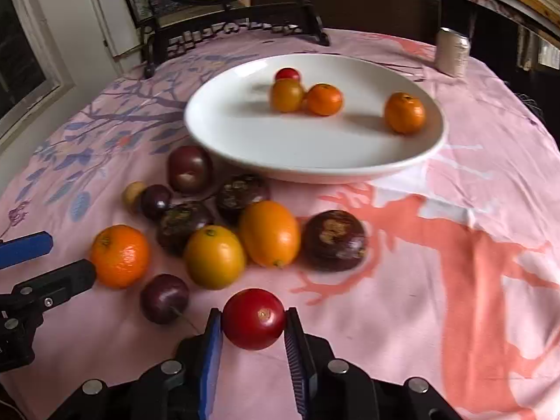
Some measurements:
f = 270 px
Query: Would a block dropped immediately to the image-left of the small orange fruit at 119,254 crowd the space between the small orange fruit at 119,254 and the red tomato at 253,321?
(A) no
(B) yes
Result: (A) no
Query: Suppose I flip the picture like a mirror. Where does the small orange fruit at 119,254 land relative to the red tomato at 253,321: left or right?
(A) left
(B) right
Result: (B) right
Query: If a level laser beam moves upward across the image from its bottom, which of the small orange fruit at 119,254 or the red tomato at 253,321 does it cross first?
(A) the red tomato
(B) the small orange fruit
Result: (A) the red tomato
